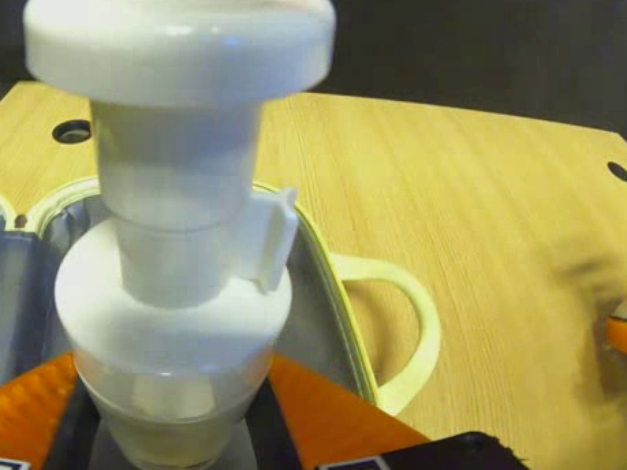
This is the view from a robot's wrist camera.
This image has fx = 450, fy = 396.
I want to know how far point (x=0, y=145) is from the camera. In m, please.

about 0.404 m

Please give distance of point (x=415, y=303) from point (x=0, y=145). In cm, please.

about 47.7 cm

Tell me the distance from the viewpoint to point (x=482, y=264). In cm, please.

about 42.7 cm

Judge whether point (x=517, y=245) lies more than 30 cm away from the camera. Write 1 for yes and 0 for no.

1

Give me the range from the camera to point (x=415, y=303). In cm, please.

about 29.5 cm

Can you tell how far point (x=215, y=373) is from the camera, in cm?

about 8.5 cm

